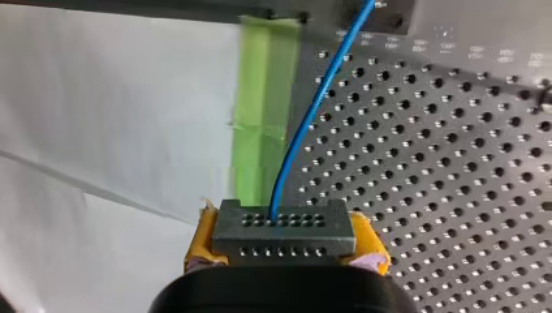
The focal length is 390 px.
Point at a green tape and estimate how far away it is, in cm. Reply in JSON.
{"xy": [268, 35], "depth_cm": 32.8}
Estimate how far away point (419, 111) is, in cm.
31.1
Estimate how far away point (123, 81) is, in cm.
38.8
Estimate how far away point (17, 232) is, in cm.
51.7
